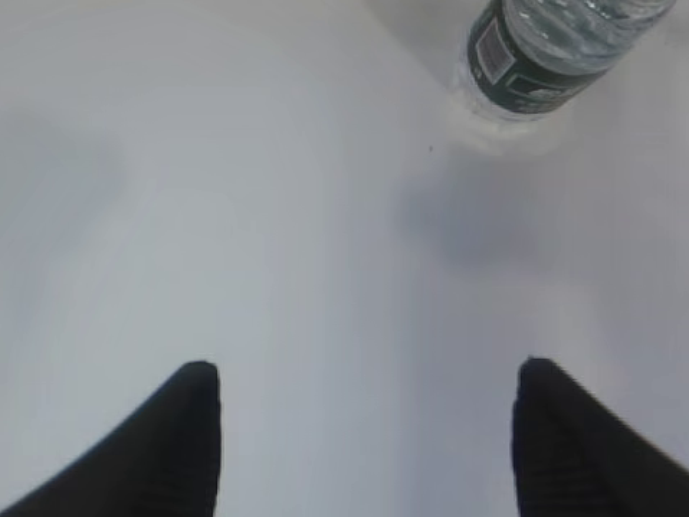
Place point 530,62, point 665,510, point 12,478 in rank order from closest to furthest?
point 665,510
point 530,62
point 12,478

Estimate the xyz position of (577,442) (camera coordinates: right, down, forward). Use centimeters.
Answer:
(3.0, 2.3, 9.1)

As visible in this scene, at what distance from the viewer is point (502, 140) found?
1.191ft

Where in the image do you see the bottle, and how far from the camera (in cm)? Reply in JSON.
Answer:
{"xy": [571, 10], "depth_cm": 25.7}

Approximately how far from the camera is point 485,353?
0.350 metres

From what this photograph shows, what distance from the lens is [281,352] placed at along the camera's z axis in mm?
340

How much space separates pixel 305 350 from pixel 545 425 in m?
0.244

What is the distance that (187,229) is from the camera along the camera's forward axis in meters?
0.341

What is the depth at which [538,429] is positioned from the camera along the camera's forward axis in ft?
0.349

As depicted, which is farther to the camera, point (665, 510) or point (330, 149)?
point (330, 149)

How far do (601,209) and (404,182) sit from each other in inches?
4.10

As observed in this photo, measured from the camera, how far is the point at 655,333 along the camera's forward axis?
0.361 m

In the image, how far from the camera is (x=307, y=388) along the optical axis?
13.36 inches

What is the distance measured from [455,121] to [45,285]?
21.4 centimetres

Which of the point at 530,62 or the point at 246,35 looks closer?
the point at 530,62

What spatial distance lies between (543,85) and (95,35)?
21.6cm

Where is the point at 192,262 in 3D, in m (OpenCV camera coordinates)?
(-0.073, 0.002, 0.340)

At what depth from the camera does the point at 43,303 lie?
0.332 meters
